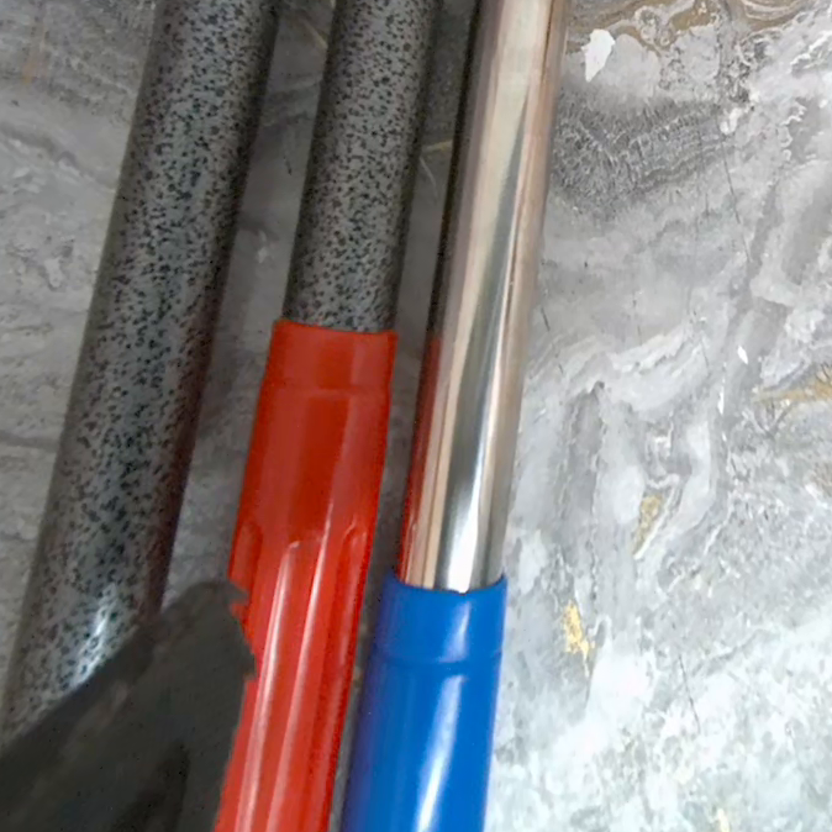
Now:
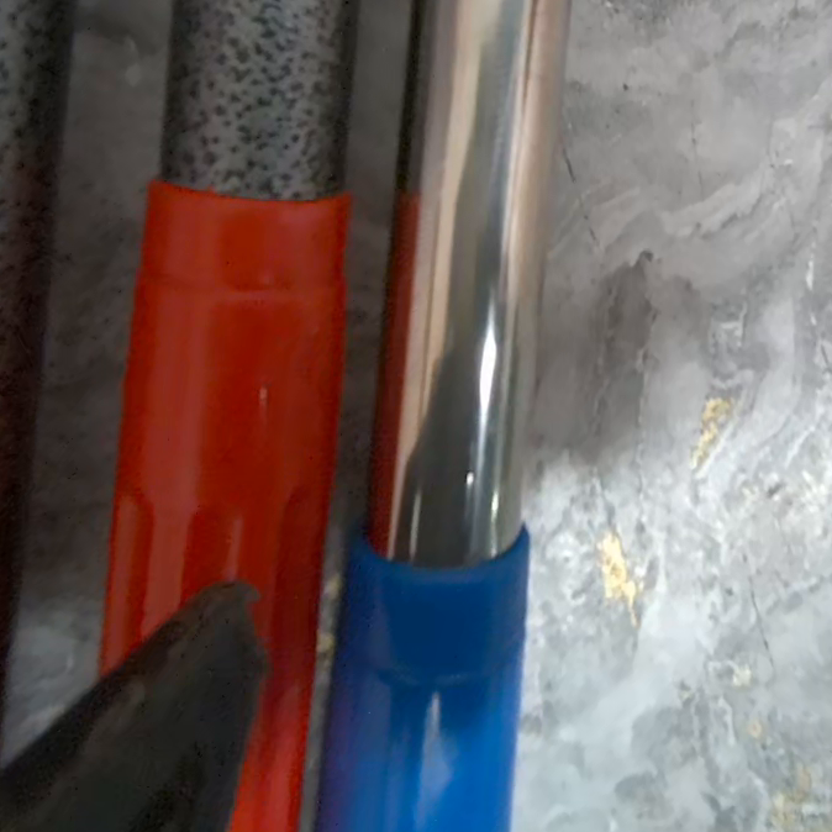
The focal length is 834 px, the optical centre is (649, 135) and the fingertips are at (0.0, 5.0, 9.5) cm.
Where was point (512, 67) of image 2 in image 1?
[506, 248]
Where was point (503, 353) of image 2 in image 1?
[494, 439]
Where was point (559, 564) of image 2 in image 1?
[531, 622]
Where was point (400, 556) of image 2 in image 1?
[420, 582]
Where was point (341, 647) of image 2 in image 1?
[373, 652]
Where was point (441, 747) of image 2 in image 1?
[445, 726]
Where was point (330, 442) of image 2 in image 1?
[374, 508]
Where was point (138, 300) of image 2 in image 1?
[262, 395]
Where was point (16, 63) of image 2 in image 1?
[211, 245]
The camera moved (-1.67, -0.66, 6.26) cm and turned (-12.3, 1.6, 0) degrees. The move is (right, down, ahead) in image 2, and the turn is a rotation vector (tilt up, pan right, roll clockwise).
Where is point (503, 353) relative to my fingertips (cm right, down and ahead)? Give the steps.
Same point in image 1: (494, 439)
Lens distortion: small, but non-square pixels can throw off triangulation
Depth by eye ≈ 10.8 cm
Right of the camera ≈ -1.9 cm
Down from the camera ≈ 2.6 cm
From the fingertips = (right, down, depth) − fingertips = (-1.9, 2.6, 10.8) − (0.0, 5.0, 9.5) = (-1.9, -2.4, 1.3) cm
If I closed now, would that point be between the fingertips? no
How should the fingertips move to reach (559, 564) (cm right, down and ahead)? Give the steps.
Same point in image 1: (531, 622)
Lens distortion: small
With the camera's turn undone = (531, 622) rotated by (12.3, -1.6, 0) degrees = (519, 407)
Shift in y = 407 − 564 = -157 px
Pixels from centre = 407 − 135 = 272 px
Depth = (focal length × move down − pixels from centre × move ahead) / shift = (834 × (-0.66) − 272 × 6.26) / (-157) = (-550.44 − 1702.72) / (-157) = -2253.16 / (-157) = 14.4 cm
Right of the camera ≈ -1.5 cm
Down from the camera ≈ 6.9 cm
From the fingertips = (right, down, depth) − fingertips = (-1.5, 6.9, 14.4) − (0.0, 5.0, 9.5) = (-1.5, 1.9, 4.9) cm
If I closed now, would that point be between the fingertips? no
